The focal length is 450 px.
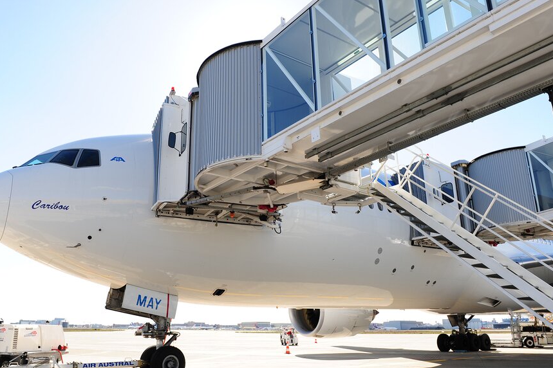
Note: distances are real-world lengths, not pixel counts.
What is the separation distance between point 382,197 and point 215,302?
3858 mm

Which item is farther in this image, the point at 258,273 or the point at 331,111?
the point at 258,273

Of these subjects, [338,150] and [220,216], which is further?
[220,216]

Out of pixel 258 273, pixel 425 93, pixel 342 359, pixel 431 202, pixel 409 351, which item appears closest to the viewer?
pixel 425 93

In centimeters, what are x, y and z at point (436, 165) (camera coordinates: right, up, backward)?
(279, 33, -810)

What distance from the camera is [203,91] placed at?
21.6ft

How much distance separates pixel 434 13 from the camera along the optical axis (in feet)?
14.2

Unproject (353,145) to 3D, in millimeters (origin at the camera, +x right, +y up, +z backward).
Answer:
(914, 460, -5493)

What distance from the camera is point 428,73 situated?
4.08 metres

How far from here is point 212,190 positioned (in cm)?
679

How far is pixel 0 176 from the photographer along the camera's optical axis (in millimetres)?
6824

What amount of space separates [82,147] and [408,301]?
8601 millimetres

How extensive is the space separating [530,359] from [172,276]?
1297 centimetres

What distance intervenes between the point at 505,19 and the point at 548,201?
8.53 meters

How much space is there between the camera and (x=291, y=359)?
48.2ft

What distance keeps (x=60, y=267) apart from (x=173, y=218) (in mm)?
2013

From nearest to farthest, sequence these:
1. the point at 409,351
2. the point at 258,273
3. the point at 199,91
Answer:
the point at 199,91 < the point at 258,273 < the point at 409,351

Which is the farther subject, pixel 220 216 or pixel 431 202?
pixel 431 202

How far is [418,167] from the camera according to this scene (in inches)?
464

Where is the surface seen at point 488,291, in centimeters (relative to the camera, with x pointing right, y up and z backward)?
(610, -311, -1339)

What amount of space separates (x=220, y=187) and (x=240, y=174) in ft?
2.30

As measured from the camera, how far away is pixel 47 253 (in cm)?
691

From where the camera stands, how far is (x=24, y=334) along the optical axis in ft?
31.1
